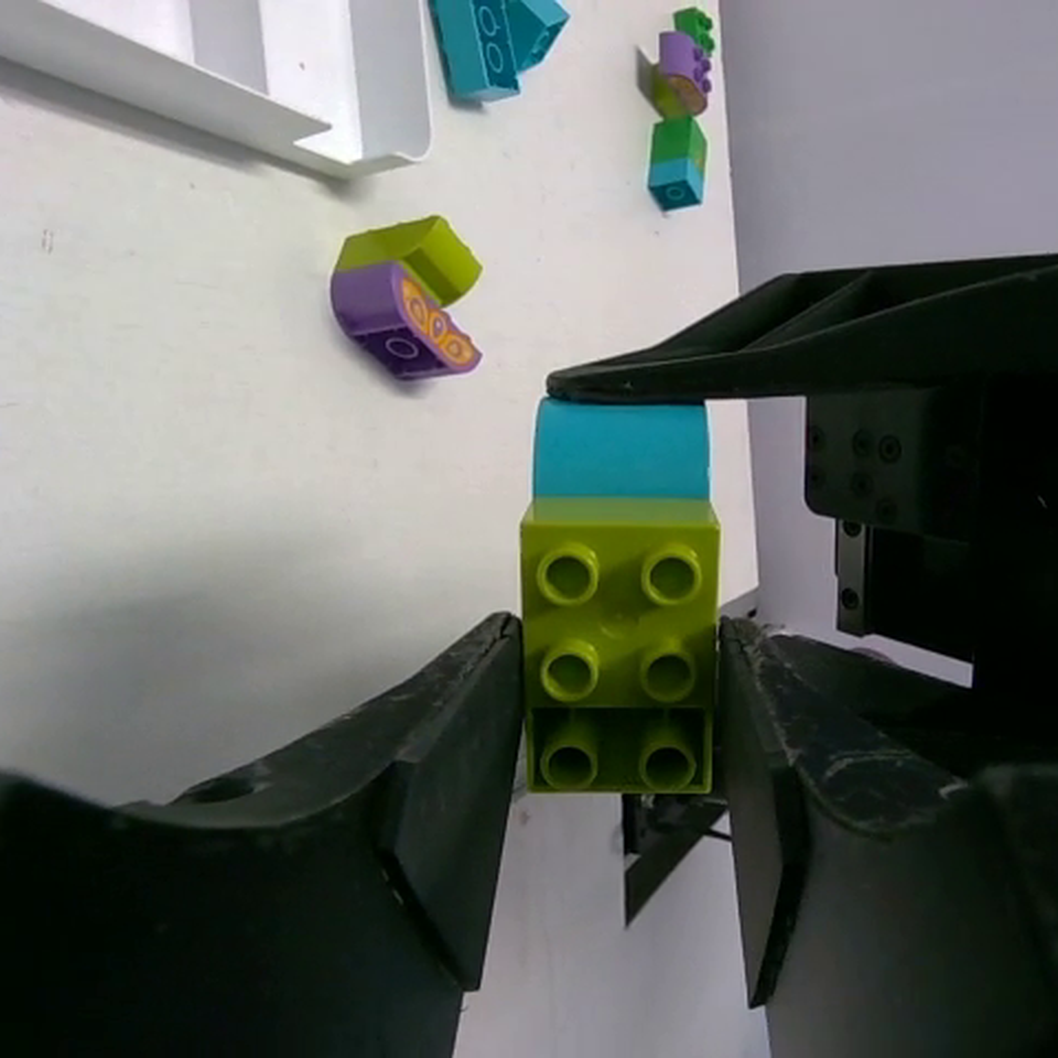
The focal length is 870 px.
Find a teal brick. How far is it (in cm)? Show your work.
Pixel: (620, 452)
Edge pixels: (534, 448), (709, 451)
Apparent span = sqrt((709 - 534)^2 + (451 - 448)^2) = 175 px
Real span ≈ 3.2 cm
Depth = focal length * real span / apparent span = 870 * 3.2 / 175 = 15.9 cm
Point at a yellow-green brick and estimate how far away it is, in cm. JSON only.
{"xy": [620, 629], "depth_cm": 14.1}
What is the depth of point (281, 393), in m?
0.322
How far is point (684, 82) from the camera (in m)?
0.625
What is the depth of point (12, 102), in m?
0.239
